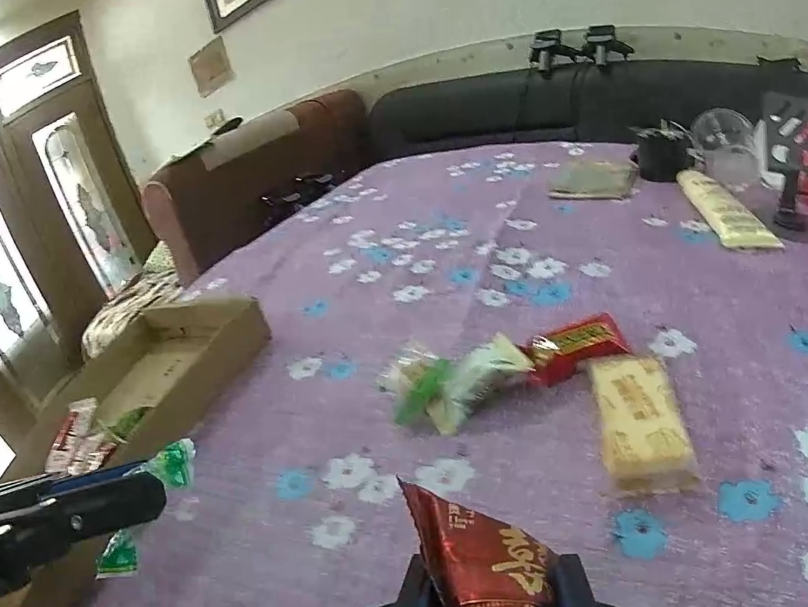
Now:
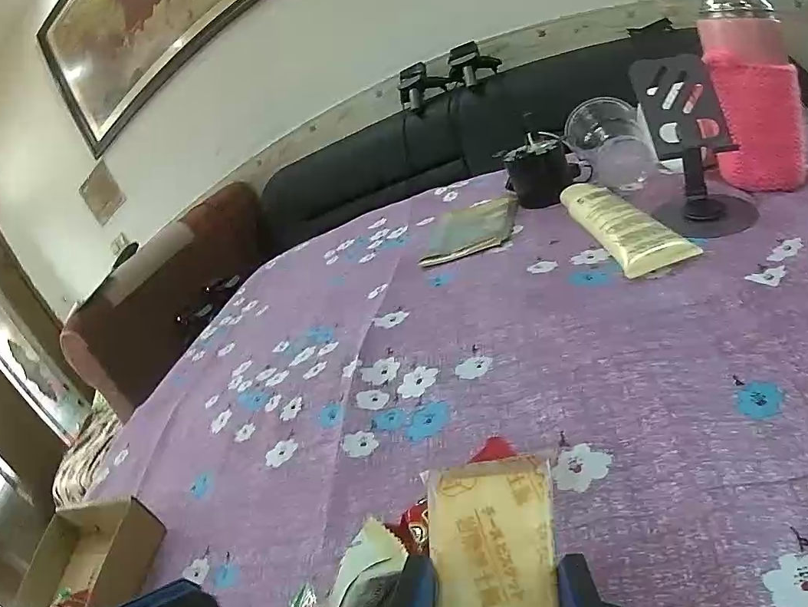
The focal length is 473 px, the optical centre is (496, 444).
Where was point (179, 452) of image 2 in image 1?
[289, 283]
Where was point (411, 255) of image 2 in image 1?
[537, 186]
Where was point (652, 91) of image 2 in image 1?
[775, 118]
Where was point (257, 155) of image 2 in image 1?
[375, 70]
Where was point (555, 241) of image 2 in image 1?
[666, 207]
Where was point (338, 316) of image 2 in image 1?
[466, 214]
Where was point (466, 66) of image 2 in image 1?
[600, 45]
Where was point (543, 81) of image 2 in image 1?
[668, 81]
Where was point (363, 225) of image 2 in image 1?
[489, 153]
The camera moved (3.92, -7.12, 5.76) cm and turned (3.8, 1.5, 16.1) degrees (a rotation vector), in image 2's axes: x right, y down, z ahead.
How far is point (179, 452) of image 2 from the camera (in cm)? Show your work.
Same point in image 1: (289, 283)
Lens distortion: too large to triangulate
Depth by eye ≈ 34.5 cm
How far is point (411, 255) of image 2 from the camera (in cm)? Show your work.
Same point in image 1: (537, 186)
Lens distortion: too large to triangulate
Depth by eye ≈ 42.1 cm
